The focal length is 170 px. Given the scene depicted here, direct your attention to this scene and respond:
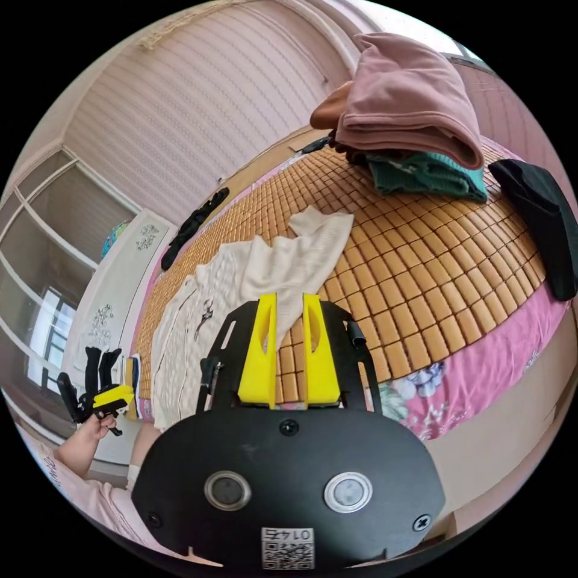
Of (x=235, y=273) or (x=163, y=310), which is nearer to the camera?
(x=235, y=273)

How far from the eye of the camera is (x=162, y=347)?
0.474 meters

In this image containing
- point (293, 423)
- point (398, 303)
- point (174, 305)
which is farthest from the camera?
point (174, 305)

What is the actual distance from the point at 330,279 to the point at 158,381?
0.579 meters

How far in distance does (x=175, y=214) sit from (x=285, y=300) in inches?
78.51

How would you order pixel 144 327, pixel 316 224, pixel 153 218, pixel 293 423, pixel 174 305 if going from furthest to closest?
pixel 153 218
pixel 144 327
pixel 174 305
pixel 316 224
pixel 293 423

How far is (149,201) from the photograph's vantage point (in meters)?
1.309

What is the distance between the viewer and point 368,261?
0.225 metres

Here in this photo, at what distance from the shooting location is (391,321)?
174 mm

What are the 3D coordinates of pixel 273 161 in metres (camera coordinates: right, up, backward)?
(-0.081, 0.791, -0.821)

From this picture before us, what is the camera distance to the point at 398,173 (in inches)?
8.94

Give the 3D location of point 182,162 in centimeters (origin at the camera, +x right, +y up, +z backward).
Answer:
(-98.6, 123.7, -111.9)

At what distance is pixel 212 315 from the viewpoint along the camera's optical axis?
1.236 feet

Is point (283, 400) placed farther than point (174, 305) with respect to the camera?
No

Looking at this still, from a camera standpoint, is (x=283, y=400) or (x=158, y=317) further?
(x=158, y=317)

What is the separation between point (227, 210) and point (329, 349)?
0.868 m

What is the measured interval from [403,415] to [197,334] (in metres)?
0.421

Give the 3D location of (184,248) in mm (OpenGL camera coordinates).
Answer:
(-650, 286, -933)

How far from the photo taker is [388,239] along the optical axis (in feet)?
0.719

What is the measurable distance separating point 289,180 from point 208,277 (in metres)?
0.430

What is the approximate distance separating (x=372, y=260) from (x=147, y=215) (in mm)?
2166

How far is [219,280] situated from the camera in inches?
17.26

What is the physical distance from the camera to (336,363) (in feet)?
0.230
